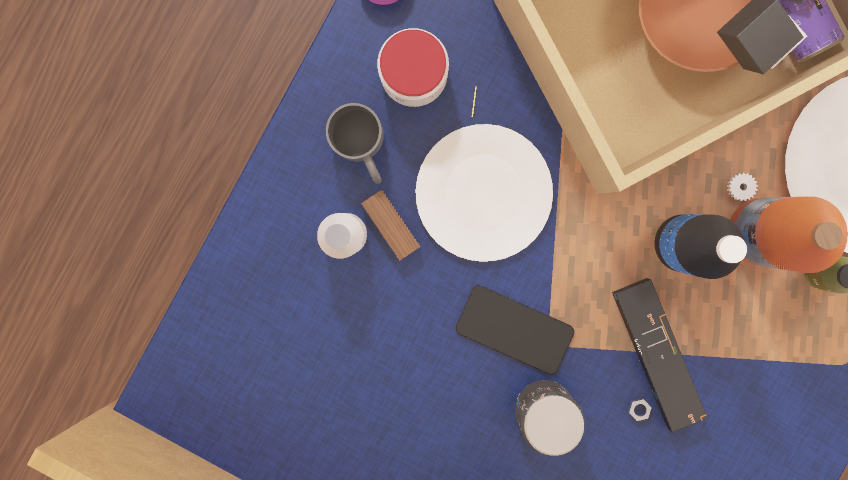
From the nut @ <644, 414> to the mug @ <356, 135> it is 0.52 metres.
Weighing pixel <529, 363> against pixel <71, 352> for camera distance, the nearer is pixel <529, 363>.
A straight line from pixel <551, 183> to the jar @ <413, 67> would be 0.26 metres long.
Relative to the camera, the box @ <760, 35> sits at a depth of 1.66 metres.
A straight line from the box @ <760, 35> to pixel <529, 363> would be 0.51 metres long.
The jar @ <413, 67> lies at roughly 1.71 metres from the camera.
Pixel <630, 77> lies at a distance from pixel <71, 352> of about 1.32 metres.
